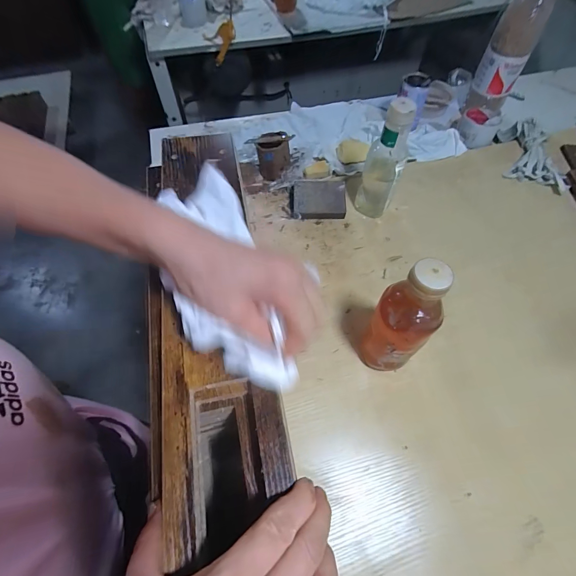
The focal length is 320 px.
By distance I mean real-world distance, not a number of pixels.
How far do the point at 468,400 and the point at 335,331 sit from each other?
20.6 centimetres

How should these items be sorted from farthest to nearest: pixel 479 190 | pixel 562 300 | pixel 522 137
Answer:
pixel 522 137 > pixel 479 190 > pixel 562 300

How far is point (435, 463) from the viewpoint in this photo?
0.408 meters

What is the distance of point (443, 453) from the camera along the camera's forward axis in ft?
1.356

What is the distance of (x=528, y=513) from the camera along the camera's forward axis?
1.261ft

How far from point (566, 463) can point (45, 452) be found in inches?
22.08

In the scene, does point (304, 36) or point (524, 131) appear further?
point (304, 36)

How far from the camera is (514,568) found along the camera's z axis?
35.8cm

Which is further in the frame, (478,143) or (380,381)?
(478,143)

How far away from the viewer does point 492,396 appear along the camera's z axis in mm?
452

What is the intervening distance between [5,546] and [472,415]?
48.3 centimetres

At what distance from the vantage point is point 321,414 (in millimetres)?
440

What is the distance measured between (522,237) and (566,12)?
1102 mm

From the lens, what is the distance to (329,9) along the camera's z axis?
1.046 meters

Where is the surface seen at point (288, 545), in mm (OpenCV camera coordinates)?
(0, 143, 178)

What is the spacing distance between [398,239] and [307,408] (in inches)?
13.56

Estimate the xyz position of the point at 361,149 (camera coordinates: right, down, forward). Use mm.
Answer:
(156, -294, 682)

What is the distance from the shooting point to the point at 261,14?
1.128 meters

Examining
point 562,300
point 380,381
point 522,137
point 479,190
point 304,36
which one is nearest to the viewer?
point 380,381

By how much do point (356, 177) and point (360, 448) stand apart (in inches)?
20.39

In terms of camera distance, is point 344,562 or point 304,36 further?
point 304,36

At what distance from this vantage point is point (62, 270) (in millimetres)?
1676

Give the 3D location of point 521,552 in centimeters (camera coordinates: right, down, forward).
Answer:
(26.7, 30.3, 36.7)
